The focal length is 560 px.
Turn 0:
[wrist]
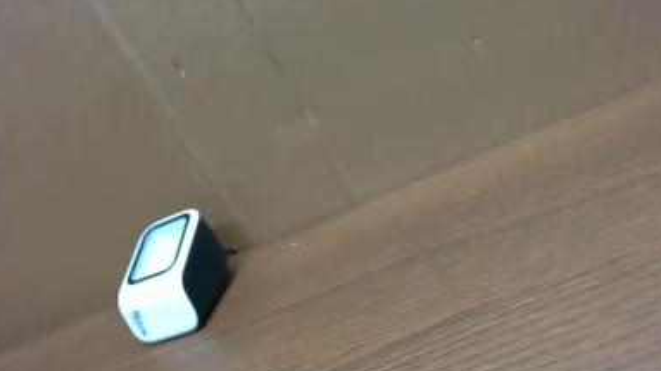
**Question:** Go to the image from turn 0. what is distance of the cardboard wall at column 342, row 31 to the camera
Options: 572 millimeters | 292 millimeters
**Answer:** 572 millimeters

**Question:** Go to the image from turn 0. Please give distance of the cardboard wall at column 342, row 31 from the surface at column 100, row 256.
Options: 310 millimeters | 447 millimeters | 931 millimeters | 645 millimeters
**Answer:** 447 millimeters

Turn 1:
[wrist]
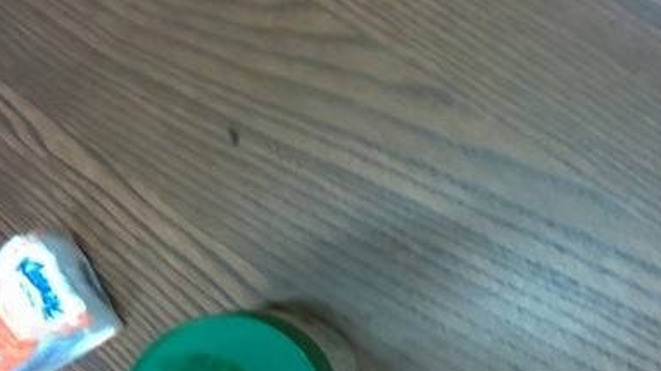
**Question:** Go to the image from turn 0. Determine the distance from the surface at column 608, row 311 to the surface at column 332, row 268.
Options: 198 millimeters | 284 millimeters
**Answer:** 284 millimeters

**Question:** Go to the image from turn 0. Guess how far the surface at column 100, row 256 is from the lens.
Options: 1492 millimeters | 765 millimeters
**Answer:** 765 millimeters

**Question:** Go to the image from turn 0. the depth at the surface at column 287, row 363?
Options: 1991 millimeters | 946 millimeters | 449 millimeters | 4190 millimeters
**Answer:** 449 millimeters

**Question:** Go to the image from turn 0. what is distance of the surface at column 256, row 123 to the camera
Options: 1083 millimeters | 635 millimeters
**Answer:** 635 millimeters

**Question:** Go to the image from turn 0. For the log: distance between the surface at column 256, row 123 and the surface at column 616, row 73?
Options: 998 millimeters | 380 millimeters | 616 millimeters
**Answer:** 380 millimeters

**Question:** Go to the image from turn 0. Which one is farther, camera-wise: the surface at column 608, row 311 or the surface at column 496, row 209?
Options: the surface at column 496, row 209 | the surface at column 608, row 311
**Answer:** the surface at column 496, row 209

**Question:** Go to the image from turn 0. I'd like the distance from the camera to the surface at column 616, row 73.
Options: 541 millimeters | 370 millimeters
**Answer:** 541 millimeters

